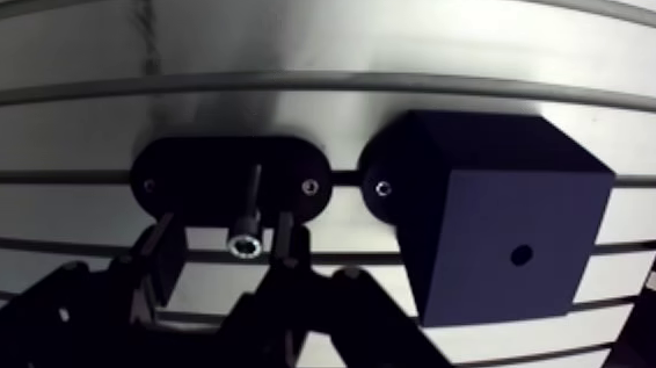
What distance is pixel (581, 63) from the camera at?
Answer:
20.1 centimetres
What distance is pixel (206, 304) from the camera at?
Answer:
26.2 centimetres
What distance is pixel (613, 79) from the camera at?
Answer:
20.4 centimetres
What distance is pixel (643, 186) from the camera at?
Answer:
23.7 centimetres
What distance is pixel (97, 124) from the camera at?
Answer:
21.0 centimetres
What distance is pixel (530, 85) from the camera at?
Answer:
21.4 centimetres
